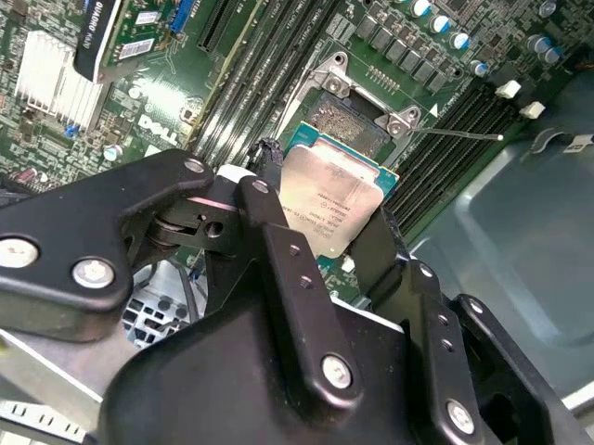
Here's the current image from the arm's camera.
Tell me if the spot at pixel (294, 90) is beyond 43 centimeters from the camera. no
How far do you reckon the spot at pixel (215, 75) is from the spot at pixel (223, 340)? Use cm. about 19 centimeters
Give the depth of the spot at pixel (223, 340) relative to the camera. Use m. about 0.07 meters
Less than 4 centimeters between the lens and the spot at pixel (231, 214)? no
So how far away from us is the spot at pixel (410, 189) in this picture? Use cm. about 25 centimeters
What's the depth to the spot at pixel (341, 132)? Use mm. about 231 millimeters
